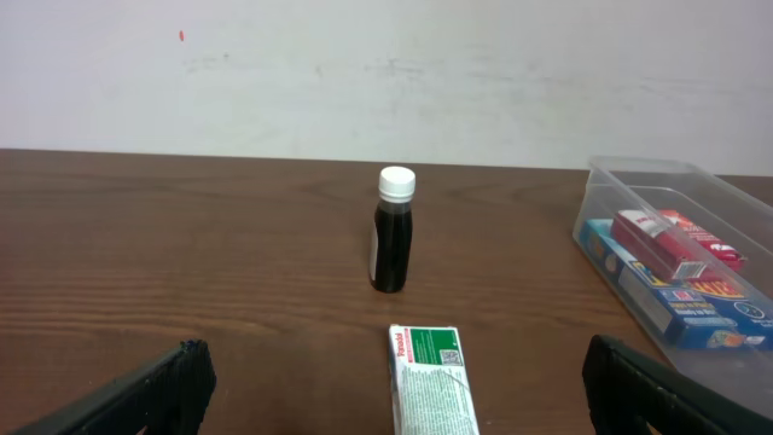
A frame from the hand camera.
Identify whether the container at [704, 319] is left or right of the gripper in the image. right
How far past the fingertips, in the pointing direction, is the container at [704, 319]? 0.171 m
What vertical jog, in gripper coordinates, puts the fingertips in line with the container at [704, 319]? down 0.136 m
